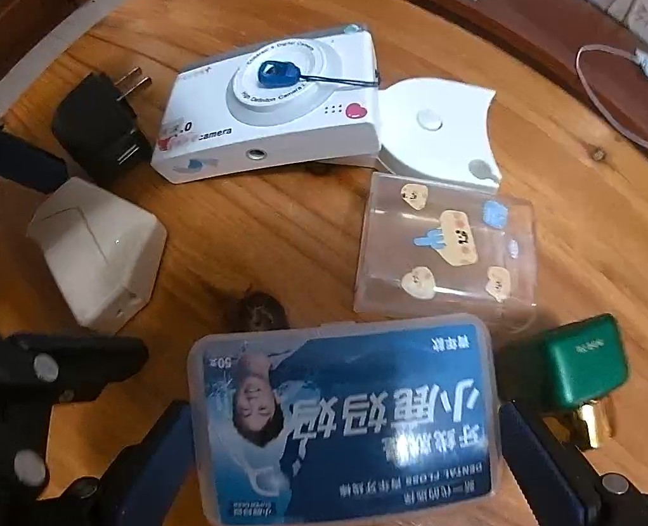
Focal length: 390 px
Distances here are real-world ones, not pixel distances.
point-to-point distance pixel (198, 206)–pixel (497, 116): 5.6 in.
pixel (497, 116) depth (from camera): 6.6 in.
pixel (410, 29) depth from viewpoint: 7.3 in.
